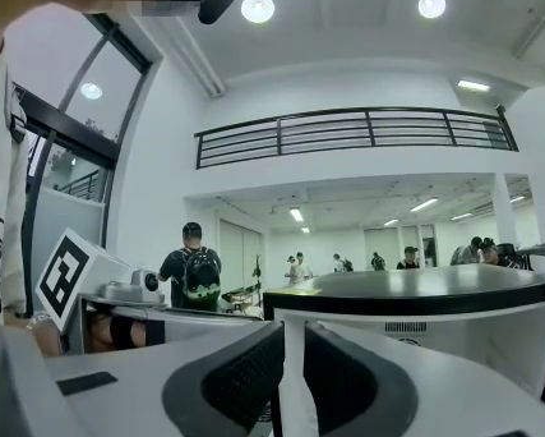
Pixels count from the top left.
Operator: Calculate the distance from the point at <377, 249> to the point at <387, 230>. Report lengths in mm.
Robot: approximately 600 mm
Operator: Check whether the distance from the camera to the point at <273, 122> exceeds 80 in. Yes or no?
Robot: yes
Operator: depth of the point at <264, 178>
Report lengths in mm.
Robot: approximately 2942 mm
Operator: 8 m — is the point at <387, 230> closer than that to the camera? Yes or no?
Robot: yes
